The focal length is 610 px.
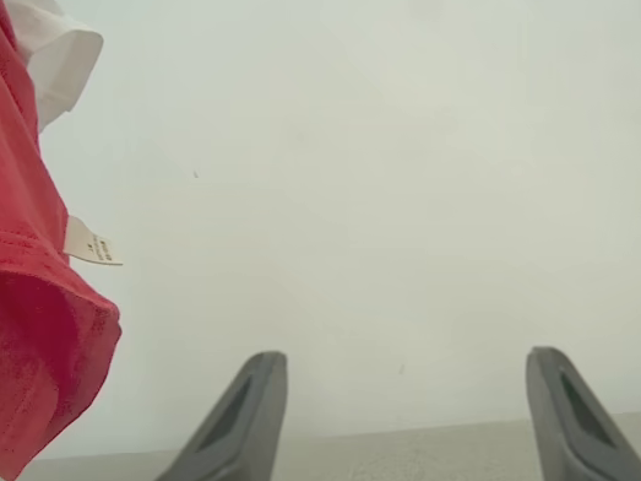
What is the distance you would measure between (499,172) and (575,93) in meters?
0.102

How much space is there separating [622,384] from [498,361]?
0.139 m

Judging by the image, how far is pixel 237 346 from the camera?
71.2 centimetres

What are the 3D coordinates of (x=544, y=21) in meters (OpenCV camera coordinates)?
(0.213, -0.207, 0.579)

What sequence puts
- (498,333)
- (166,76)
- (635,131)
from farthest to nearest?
1. (166,76)
2. (498,333)
3. (635,131)

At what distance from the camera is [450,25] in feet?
1.986

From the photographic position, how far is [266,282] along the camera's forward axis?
0.694 m

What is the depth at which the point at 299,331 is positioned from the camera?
691 mm

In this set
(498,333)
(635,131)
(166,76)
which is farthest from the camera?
(166,76)

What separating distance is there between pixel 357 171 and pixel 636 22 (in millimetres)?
302

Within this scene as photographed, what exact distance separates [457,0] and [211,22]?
248mm

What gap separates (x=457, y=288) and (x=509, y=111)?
186 mm

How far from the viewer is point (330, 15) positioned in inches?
25.10

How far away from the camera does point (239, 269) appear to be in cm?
70.0

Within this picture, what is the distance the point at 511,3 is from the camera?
587 mm

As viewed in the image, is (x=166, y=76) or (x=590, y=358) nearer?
(x=590, y=358)

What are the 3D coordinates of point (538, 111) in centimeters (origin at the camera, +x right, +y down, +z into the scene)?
(21.4, -12.8, 59.0)

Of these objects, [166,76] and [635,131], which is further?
[166,76]

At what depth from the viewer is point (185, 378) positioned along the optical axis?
739mm

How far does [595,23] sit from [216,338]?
51.7 centimetres

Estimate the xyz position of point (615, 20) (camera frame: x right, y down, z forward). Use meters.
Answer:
(0.276, -0.207, 0.560)

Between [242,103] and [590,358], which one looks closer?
[590,358]

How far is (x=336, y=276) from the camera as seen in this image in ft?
2.196
